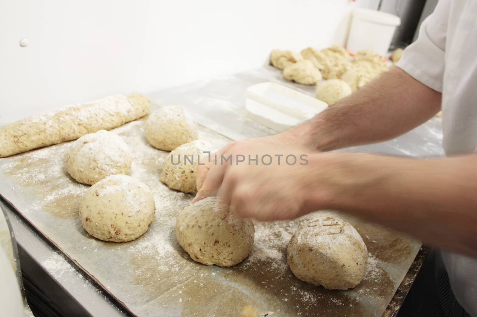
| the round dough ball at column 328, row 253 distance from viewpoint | 0.663 metres. |
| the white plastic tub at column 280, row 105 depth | 1.016 metres. |
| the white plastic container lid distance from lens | 1.593 metres. |
